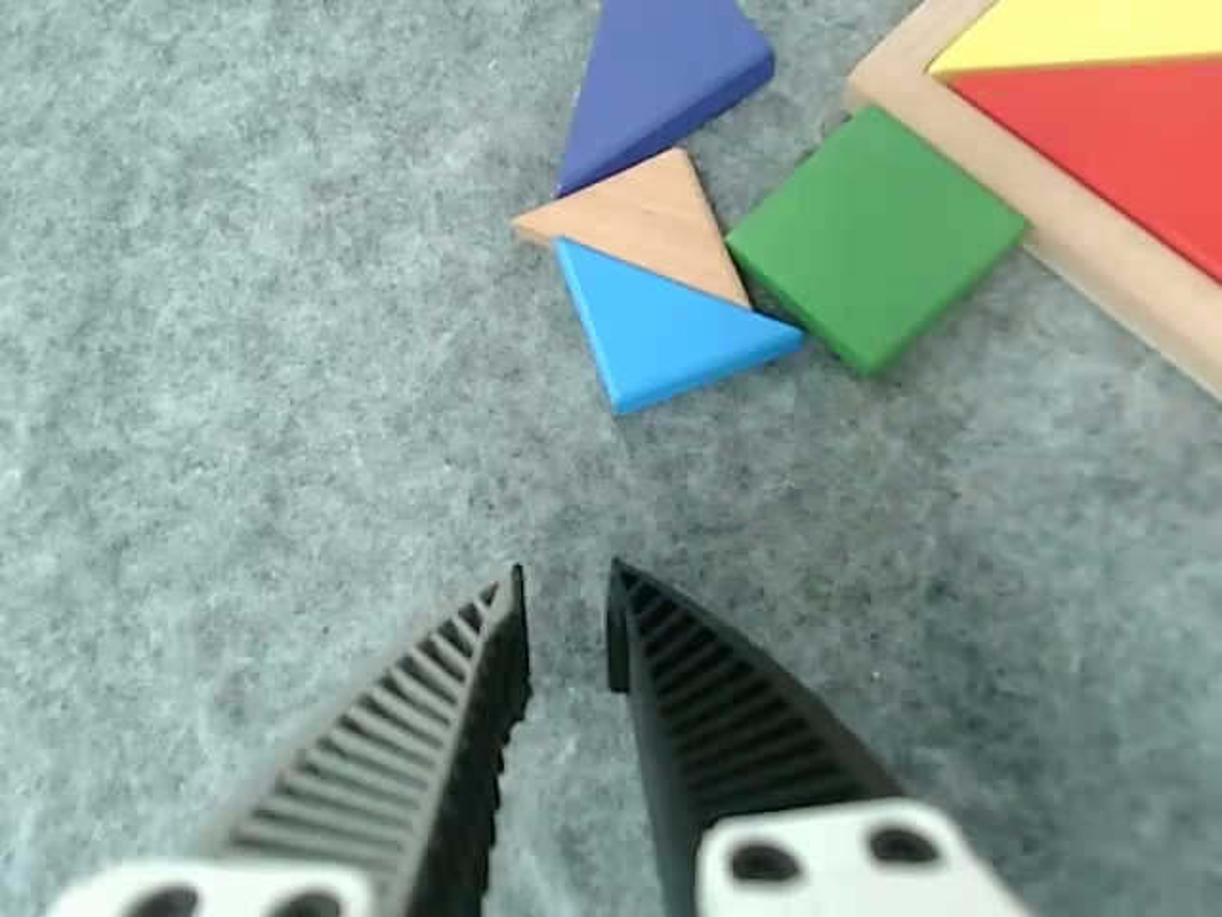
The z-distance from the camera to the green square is 0.144m.
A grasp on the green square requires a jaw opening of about 0.036m.
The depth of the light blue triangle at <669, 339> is 0.147m.
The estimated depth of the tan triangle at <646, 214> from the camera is 0.155m.
